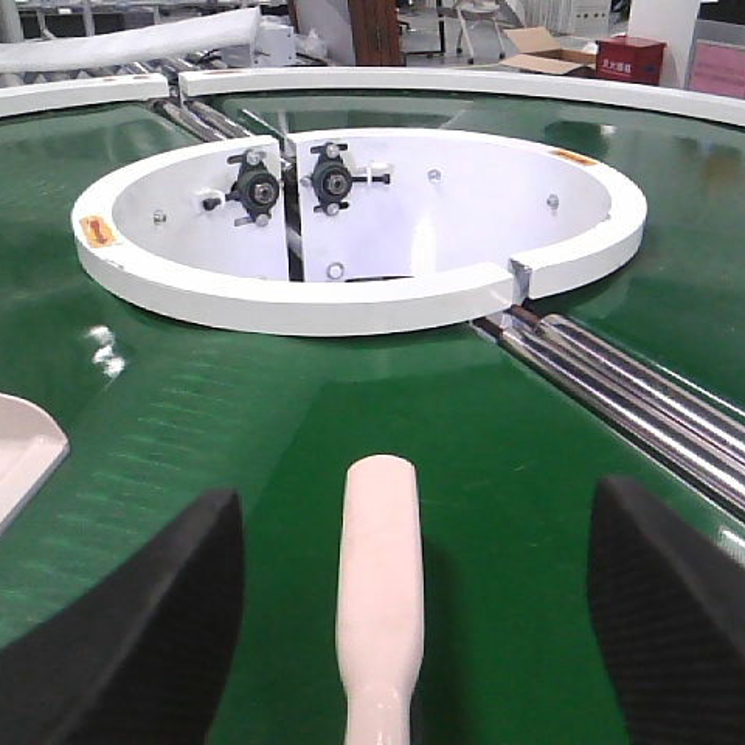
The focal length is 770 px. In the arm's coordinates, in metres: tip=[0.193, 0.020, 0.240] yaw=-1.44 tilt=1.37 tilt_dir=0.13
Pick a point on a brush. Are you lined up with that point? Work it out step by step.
Brush: pixel (382, 576)
Where the gripper would land, going straight down: below the image
Gap right in the image ≈ -0.006 m
Gap up in the image ≈ 0.150 m
Image right, in the arm's axes = (cos(yaw), sin(yaw)) = (cos(-1.44), sin(-1.44)) = (0.130, -0.991)
Image up, in the arm's axes = (-sin(yaw), cos(yaw)) = (0.991, 0.130)
Move = gap right · image right + gap up · image up = -0.006 · (0.130, -0.991) + 0.150 · (0.991, 0.130) = (0.148, 0.025) m
Target = tip + move = (0.193, 0.020) + (0.148, 0.025) = (0.341, 0.045) m
Length of the move = √(0.148² + 0.025²) = 0.150 m
Lined up (within 0.02 m)? 0.150 ≥ 0.02, so no
